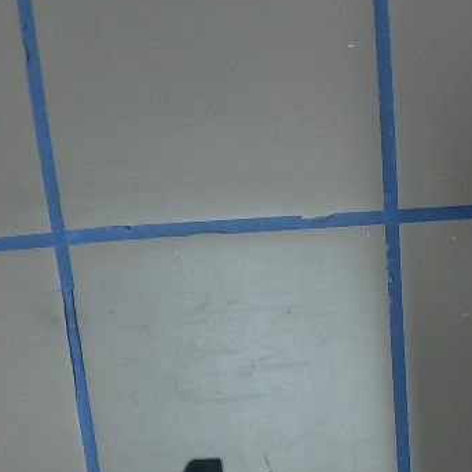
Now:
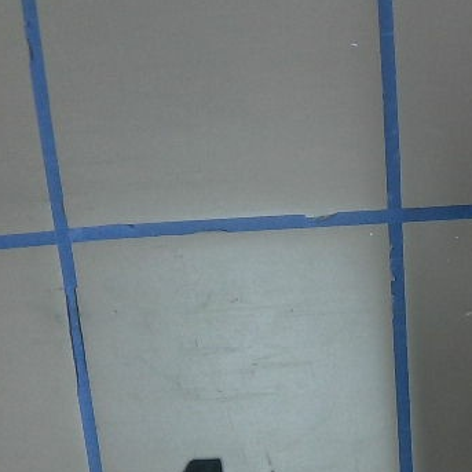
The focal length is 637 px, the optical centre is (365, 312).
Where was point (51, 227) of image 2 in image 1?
[48, 229]
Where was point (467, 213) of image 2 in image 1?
[463, 214]
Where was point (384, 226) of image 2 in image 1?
[381, 227]
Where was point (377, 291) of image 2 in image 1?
[374, 292]
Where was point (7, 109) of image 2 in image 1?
[4, 111]
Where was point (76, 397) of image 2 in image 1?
[74, 399]
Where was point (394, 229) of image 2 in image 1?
[391, 230]
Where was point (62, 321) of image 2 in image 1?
[60, 323]
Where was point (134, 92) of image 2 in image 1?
[130, 94]
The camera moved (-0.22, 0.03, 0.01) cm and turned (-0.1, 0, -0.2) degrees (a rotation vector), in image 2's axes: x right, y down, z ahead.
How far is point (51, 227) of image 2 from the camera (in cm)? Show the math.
Same point in image 1: (48, 229)
Lens distortion: small
With the camera's turn undone = (48, 229) rotated by (0.1, 0, 0.2) degrees = (48, 227)
Disparity in x = 48 - 51 = -3 px, too small to triangulate
Depth by eye ≈ 46.5 cm
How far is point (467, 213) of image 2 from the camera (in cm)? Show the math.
Same point in image 1: (463, 214)
Lens distortion: small
With the camera's turn undone = (463, 214) rotated by (0.1, 0, 0.2) degrees = (463, 213)
Disparity in x = 463 - 467 = -4 px, too small to triangulate
Depth by eye ≈ 45.8 cm
